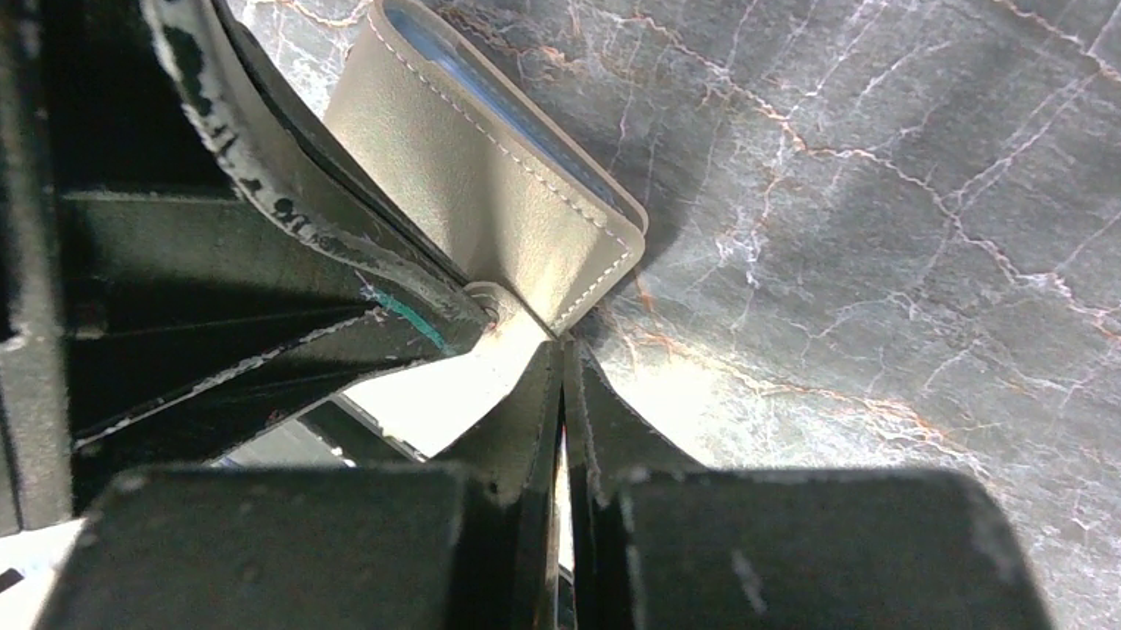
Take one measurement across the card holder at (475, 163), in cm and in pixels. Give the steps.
Actual size ≈ 7.3 cm
Edge pixels: (353, 48), (607, 290)
Size in pixels = √((607 − 353)² + (290 − 48)²) = 351 px
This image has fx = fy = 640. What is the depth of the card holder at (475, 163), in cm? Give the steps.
Depth = focal length × actual size / size in pixels = 640 × 7.3 / 351 = 13.3 cm
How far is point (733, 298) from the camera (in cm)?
14.0
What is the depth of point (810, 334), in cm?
13.5
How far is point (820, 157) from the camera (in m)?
0.118
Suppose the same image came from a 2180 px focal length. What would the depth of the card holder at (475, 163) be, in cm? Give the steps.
Depth = focal length × actual size / size in pixels = 2180 × 7.3 / 351 = 45.3 cm
